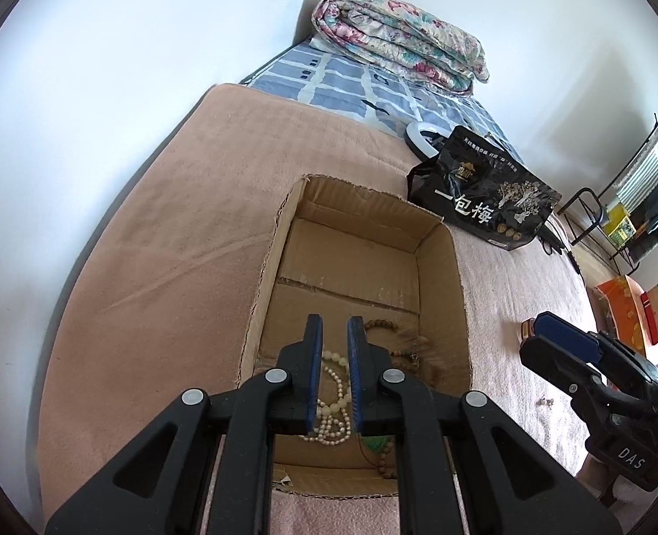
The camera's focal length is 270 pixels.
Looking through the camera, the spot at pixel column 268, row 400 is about 6.9 centimetres away.
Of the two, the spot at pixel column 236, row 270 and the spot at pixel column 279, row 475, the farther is the spot at pixel column 236, row 270.
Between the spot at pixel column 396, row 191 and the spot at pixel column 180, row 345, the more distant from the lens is the spot at pixel column 396, row 191.
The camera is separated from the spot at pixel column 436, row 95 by 86.5 centimetres.
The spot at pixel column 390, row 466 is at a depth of 17.8 centimetres.
